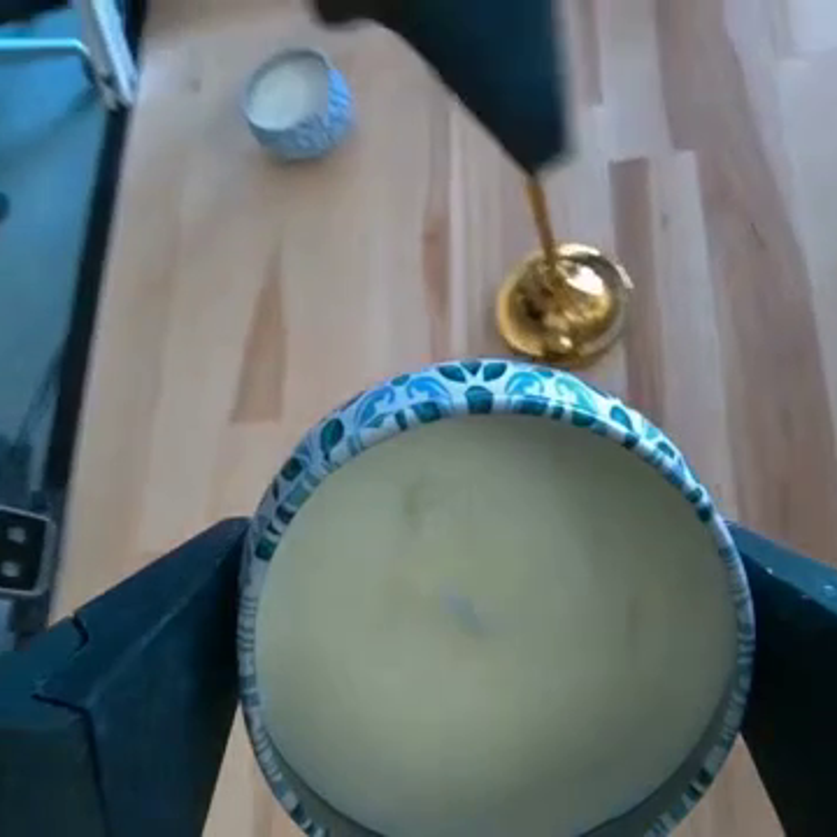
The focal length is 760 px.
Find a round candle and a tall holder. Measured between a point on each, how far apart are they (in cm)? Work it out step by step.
Round candle: pixel (498, 605), depth ≈ 9.5 cm
Tall holder: pixel (566, 291), depth ≈ 37.5 cm
Gap across the image ≈ 10.8 cm
Depth gap = 37.5 - 9.5 = 28.0 cm
Distance = sqrt(gap across the image^2 + depth gap^2) = sqrt(10.8^2 + 28.0^2) = 30.0 cm
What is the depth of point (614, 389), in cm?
36.6
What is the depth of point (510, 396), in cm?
8.0
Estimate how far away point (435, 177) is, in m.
0.436
